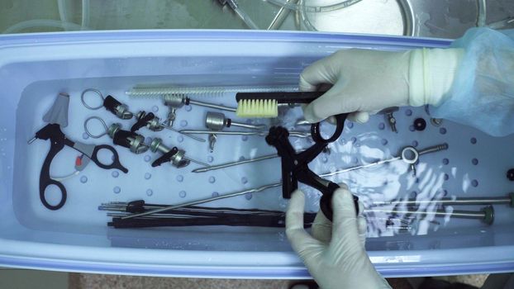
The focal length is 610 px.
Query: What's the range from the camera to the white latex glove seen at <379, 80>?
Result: 70.7 centimetres.
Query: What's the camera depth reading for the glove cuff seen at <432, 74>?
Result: 68.9 centimetres.
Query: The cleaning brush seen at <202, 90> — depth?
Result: 82.1 centimetres.
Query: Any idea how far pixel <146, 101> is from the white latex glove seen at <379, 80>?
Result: 33.1 centimetres.
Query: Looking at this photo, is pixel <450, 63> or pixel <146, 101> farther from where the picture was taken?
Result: Pixel <146, 101>.
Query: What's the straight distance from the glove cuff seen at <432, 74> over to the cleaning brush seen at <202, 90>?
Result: 30.2 centimetres.
